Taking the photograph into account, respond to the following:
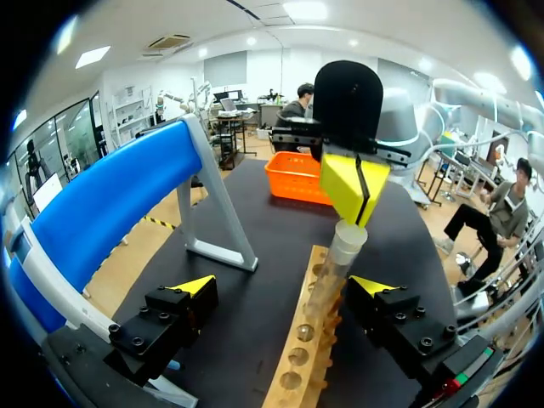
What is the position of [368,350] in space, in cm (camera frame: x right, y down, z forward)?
(13.9, 21.9, 19.8)

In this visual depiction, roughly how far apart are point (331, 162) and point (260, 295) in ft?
0.869

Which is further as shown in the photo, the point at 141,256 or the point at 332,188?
the point at 141,256

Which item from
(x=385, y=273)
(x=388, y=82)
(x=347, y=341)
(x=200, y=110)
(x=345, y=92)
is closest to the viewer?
(x=345, y=92)

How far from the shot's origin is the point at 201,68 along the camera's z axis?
422.6 centimetres

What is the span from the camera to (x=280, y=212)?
0.466 meters

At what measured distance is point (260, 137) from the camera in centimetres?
361.9

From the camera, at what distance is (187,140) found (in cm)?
18.2

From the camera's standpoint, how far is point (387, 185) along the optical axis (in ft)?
2.016

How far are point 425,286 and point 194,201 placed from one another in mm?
2057

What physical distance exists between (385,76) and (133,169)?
18.690ft

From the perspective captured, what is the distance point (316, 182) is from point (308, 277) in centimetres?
28.3

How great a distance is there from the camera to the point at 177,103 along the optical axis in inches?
149.94

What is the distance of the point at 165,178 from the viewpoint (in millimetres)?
156

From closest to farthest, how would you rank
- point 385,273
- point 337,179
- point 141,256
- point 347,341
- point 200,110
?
point 337,179, point 347,341, point 385,273, point 141,256, point 200,110

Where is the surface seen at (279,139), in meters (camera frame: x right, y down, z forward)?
(-0.001, -0.068, 0.159)

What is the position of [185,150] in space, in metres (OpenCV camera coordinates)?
(-0.111, -0.073, 0.181)

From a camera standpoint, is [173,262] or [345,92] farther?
[173,262]

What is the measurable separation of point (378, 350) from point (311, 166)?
0.537 m

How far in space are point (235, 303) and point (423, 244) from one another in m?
0.482

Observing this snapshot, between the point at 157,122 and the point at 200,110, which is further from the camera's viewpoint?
the point at 157,122

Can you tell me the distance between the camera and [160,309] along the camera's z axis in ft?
0.191

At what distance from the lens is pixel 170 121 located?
8.006 feet
